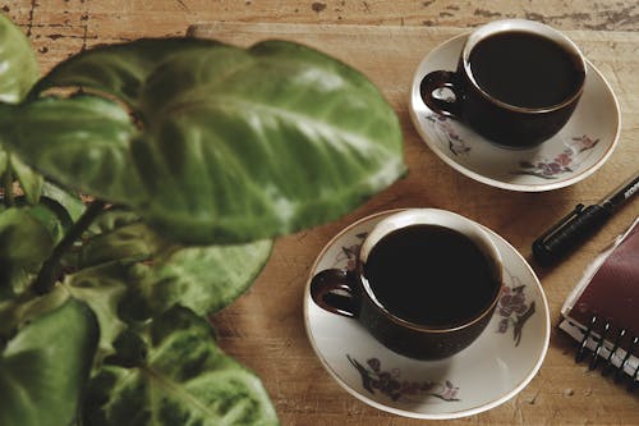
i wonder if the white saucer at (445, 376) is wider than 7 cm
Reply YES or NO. YES
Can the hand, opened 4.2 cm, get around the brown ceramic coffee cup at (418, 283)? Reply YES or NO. NO
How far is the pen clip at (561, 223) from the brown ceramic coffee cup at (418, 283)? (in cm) Approx. 12.7 cm
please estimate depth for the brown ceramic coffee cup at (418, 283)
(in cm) Approx. 74.1 cm
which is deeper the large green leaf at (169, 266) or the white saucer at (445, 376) The white saucer
